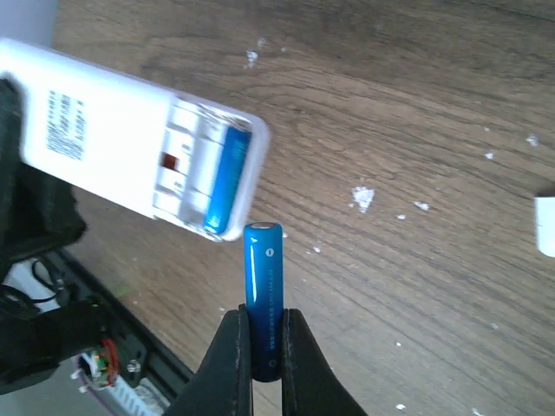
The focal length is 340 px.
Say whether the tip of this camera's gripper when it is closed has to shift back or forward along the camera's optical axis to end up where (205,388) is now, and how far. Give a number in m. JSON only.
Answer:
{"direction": "back", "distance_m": 0.039}

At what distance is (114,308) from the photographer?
0.426 m

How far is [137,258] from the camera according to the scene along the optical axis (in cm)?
40.5

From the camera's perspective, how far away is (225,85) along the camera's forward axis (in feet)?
1.057

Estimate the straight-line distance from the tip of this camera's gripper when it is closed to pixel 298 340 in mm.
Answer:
24

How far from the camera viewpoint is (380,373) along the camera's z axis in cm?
26.4

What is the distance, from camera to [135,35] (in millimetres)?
382

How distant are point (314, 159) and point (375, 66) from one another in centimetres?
8.4

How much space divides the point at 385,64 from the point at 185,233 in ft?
0.820

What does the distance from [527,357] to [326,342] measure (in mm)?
139

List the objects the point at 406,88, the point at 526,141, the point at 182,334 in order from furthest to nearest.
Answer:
the point at 182,334 → the point at 406,88 → the point at 526,141

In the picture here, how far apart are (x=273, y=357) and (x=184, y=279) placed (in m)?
0.299

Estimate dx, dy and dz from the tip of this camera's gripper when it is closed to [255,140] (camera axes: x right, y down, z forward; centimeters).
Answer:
(-0.9, -5.9, 3.1)

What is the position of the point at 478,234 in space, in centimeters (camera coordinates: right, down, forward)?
(13.5, 1.8, 22.4)

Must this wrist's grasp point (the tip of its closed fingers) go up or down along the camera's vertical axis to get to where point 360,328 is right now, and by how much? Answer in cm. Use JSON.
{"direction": "down", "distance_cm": 6.2}

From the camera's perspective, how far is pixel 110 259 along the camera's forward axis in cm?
43.4

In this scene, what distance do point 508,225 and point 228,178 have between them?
0.622 ft

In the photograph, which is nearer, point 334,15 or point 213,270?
point 334,15

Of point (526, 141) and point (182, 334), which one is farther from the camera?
point (182, 334)

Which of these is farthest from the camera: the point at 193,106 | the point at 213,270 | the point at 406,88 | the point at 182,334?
the point at 182,334

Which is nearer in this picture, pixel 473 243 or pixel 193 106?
pixel 193 106

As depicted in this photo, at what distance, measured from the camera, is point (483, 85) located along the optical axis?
0.711ft

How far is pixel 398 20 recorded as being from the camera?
240 millimetres

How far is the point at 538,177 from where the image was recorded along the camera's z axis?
0.673 ft

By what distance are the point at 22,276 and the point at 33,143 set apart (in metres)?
0.525

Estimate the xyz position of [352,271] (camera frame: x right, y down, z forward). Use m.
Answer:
(0.061, 0.051, 0.270)

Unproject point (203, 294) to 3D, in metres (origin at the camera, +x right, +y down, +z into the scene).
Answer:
(-0.076, 0.091, 0.355)
